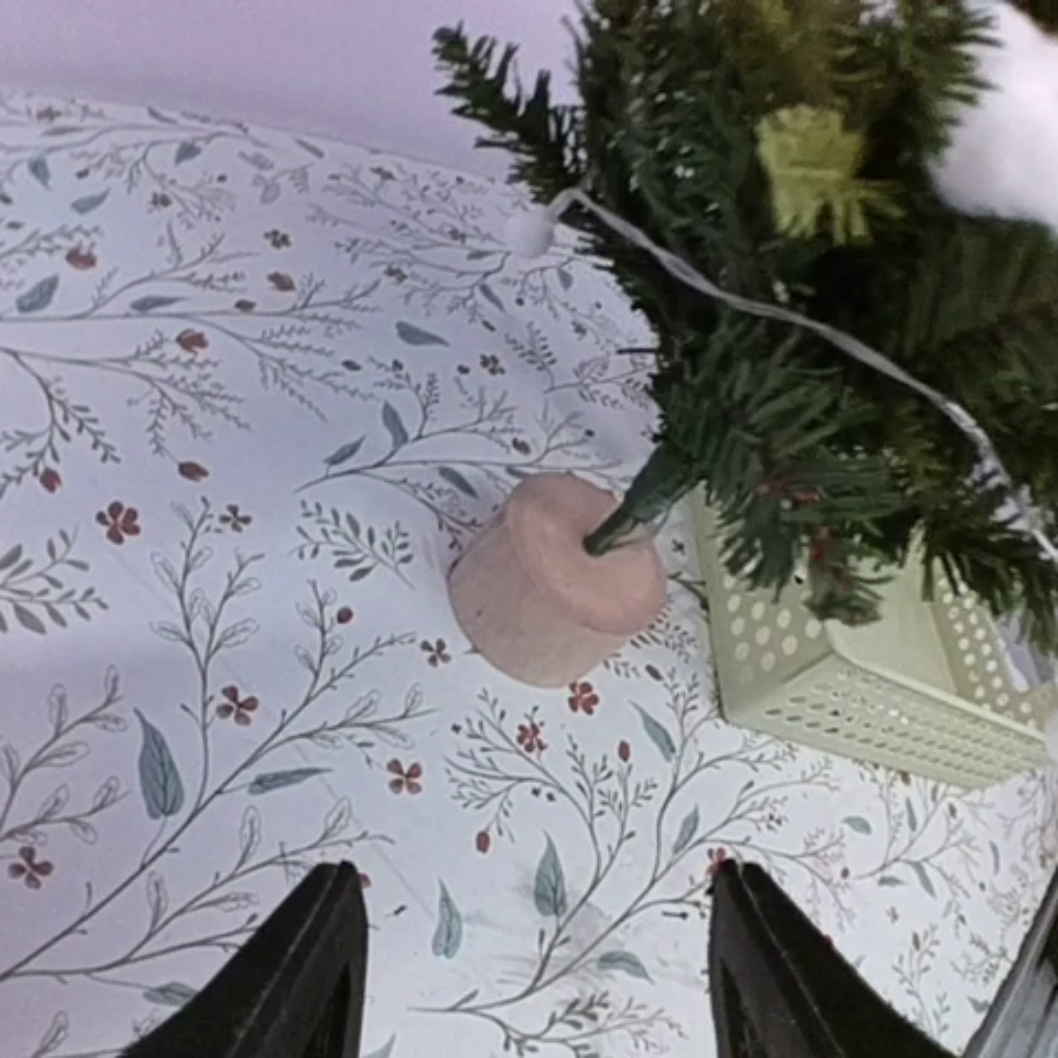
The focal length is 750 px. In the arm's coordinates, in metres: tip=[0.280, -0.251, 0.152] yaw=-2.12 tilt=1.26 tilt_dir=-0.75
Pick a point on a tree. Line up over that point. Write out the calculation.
Tree: at (810, 483)
Where the gripper would land: (282, 984)
Error right in the image: about 0.054 m
Error up in the image: about 0.087 m
Image right, in the arm's axes = (cos(yaw), sin(yaw)) = (cos(-2.12), sin(-2.12)) = (-0.522, -0.853)
Image up, in the arm's axes = (-sin(yaw), cos(yaw)) = (0.853, -0.522)
Move = error right * image right + error up * image up = 0.054 * (-0.522, -0.853) + 0.087 * (0.853, -0.522) = (0.046, -0.091) m
Goal = tip + move = (0.280, -0.251) + (0.046, -0.091) = (0.326, -0.342) m
Length of the move = sqrt(0.046^2 + (-0.091)^2) = 0.102 m
Lined up before the move (within 0.02 m)? 0.102 >= 0.02, so no
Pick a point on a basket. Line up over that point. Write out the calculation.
Basket: at (918, 693)
Where the gripper would land: (282, 984)
Error right in the image: about 0.254 m
Error up in the image: about 0.135 m
Image right, in the arm's axes = (cos(yaw), sin(yaw)) = (cos(-2.12), sin(-2.12)) = (-0.522, -0.853)
Image up, in the arm's axes = (-sin(yaw), cos(yaw)) = (0.853, -0.522)
Move = error right * image right + error up * image up = 0.254 * (-0.522, -0.853) + 0.135 * (0.853, -0.522) = (-0.017, -0.287) m
Goal = tip + move = (0.280, -0.251) + (-0.017, -0.287) = (0.263, -0.538) m
Length of the move = sqrt((-0.017)^2 + (-0.287)^2) = 0.288 m
Lined up before the move (within 0.02 m)? 0.288 >= 0.02, so no
